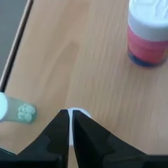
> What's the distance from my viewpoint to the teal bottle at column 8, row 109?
14.7 centimetres.
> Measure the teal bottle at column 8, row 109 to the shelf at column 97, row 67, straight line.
10.4 centimetres.
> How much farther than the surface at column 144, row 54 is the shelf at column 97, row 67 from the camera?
4.4 centimetres.
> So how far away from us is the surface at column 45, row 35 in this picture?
22.6 centimetres.
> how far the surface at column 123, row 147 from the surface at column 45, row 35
19.2 centimetres.
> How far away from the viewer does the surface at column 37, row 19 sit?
23.4 centimetres.
